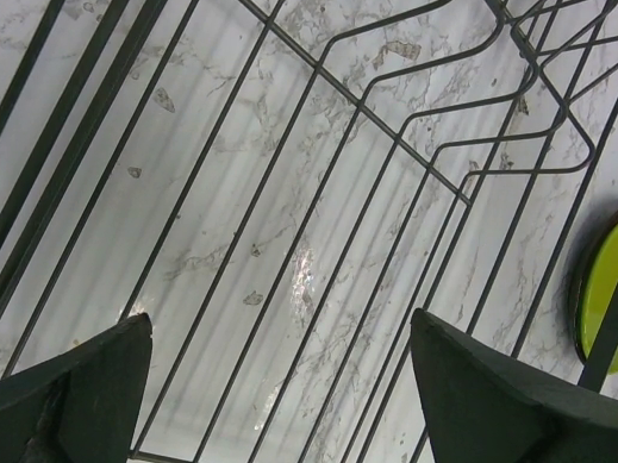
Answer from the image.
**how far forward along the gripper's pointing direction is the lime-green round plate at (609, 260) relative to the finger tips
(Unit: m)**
0.191 m

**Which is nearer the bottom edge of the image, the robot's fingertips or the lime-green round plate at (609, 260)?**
the robot's fingertips

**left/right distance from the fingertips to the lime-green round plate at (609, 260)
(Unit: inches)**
11.7 in right

